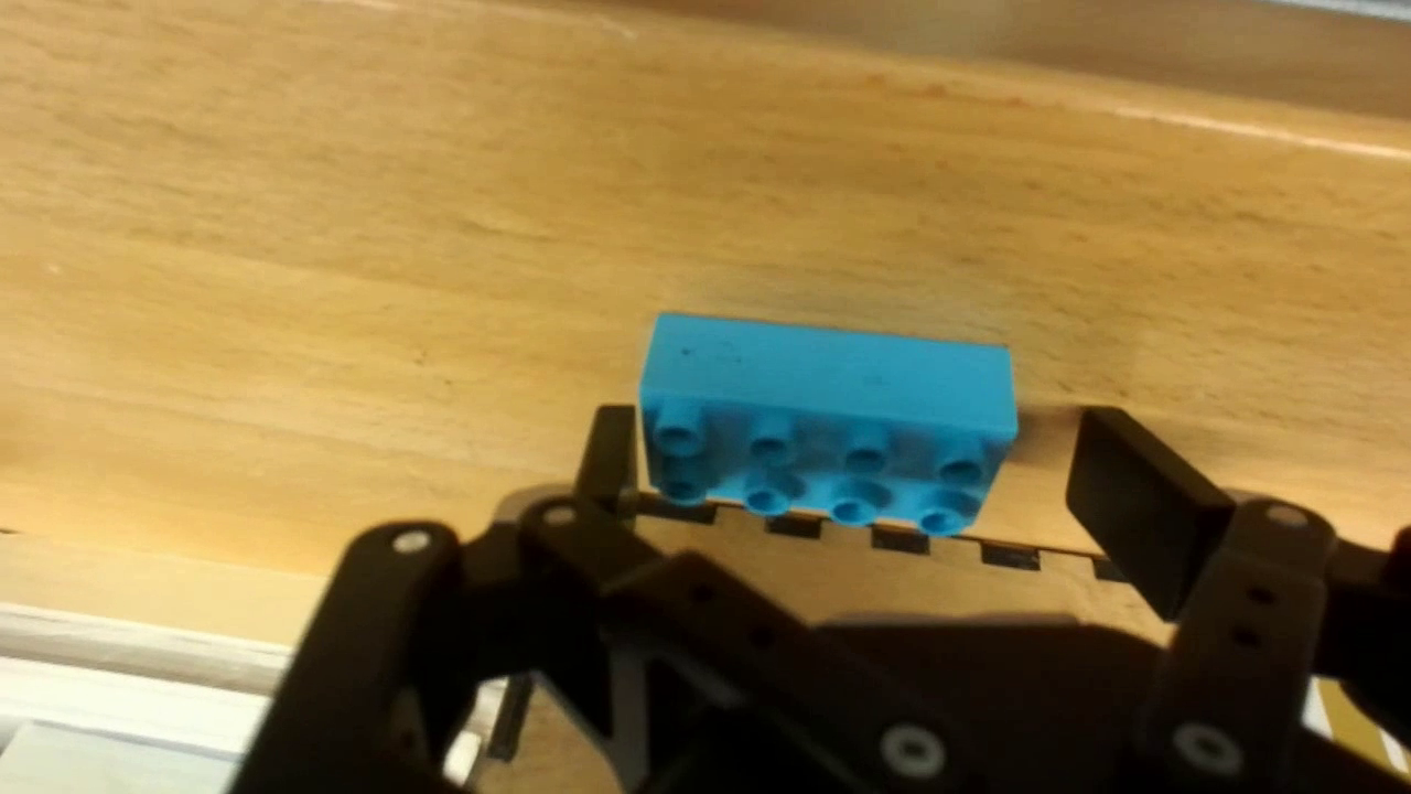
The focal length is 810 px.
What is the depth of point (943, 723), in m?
0.070
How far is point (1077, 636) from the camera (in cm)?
9.3
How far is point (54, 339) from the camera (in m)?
0.187
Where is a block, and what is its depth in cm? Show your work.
Location: (832, 382)
Edge pixels: (638, 406), (1012, 446)
Size in the image = sqrt((1012 - 638)^2 + (446 - 406)^2) = 376 px
True size ≈ 6.3 cm
Depth = focal length * true size / size in the image = 810 * 6.3 / 376 = 13.6 cm
